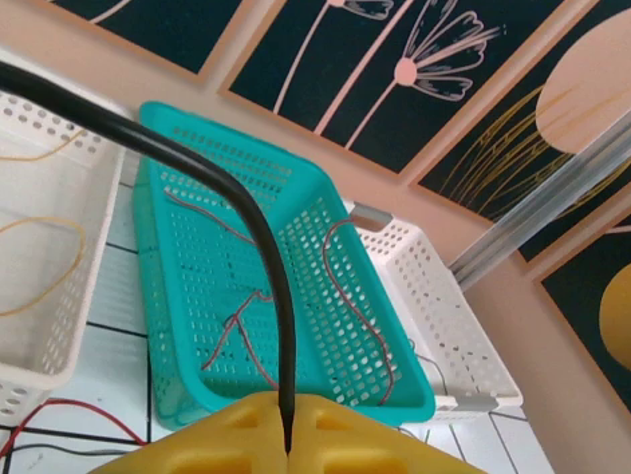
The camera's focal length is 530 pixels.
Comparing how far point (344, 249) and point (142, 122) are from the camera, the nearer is point (142, 122).
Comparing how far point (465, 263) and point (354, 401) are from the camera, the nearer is point (354, 401).
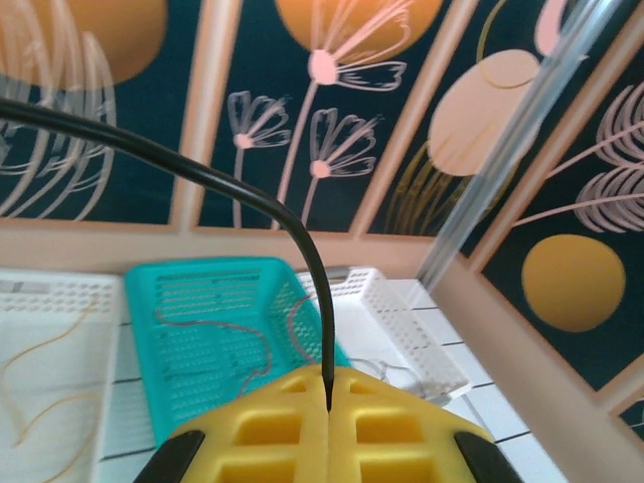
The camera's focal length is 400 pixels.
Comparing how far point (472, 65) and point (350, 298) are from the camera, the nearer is point (472, 65).
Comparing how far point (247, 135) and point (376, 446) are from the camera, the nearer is point (376, 446).
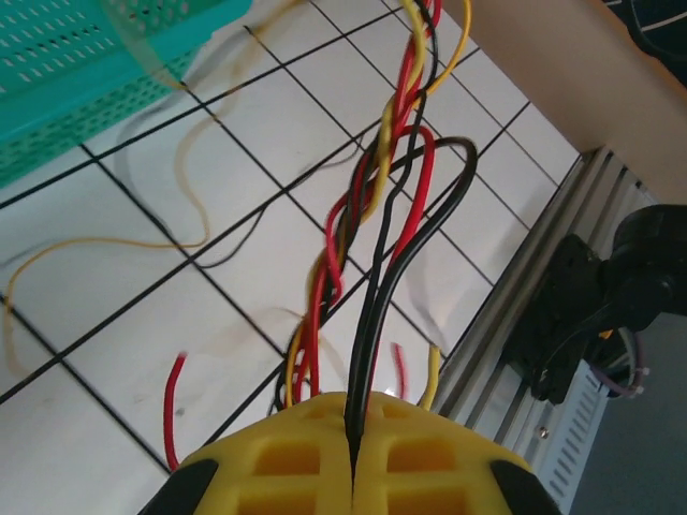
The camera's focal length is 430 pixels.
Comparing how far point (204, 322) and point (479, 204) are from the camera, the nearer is point (204, 322).
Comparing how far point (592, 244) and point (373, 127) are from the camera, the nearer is point (373, 127).
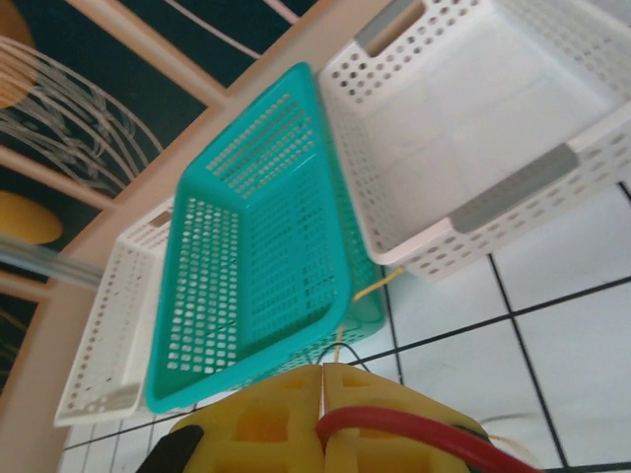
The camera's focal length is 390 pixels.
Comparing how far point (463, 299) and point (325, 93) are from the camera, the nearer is point (463, 299).
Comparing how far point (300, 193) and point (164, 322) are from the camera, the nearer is point (164, 322).
